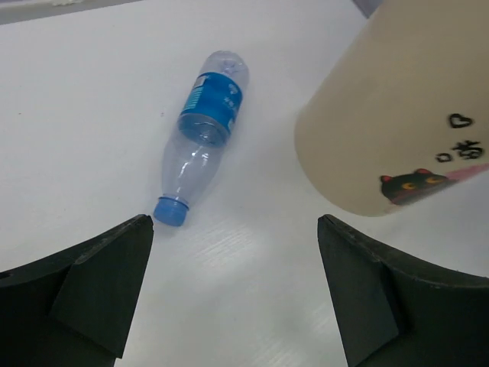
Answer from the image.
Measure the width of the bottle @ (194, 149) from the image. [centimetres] About 5.7 cm.
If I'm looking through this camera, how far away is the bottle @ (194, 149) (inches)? 12.5 in.
